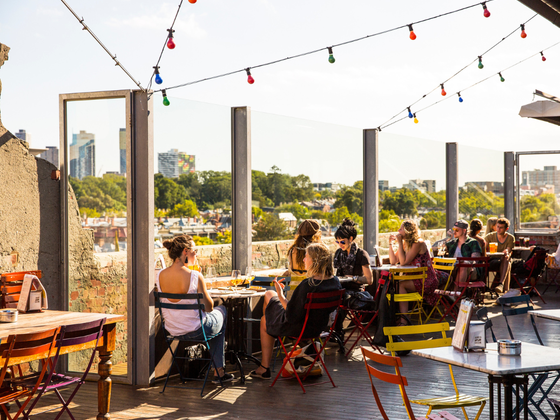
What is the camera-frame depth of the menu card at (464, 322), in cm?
326.6
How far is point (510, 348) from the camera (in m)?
3.145
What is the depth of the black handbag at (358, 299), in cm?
616.0
